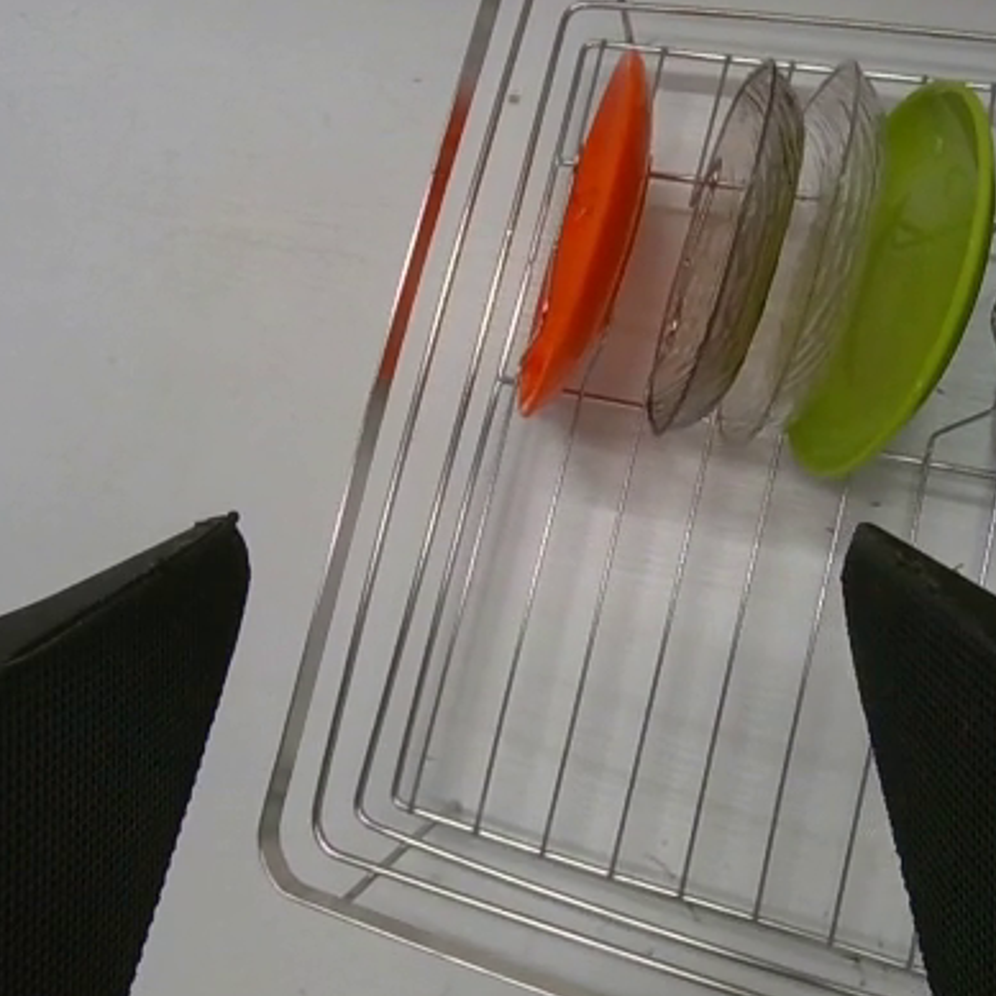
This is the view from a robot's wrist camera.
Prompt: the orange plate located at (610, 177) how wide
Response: about 1.0 inches

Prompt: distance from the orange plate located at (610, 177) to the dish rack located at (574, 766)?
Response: about 10.1 inches

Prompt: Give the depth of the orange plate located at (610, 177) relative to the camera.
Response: about 13.4 inches

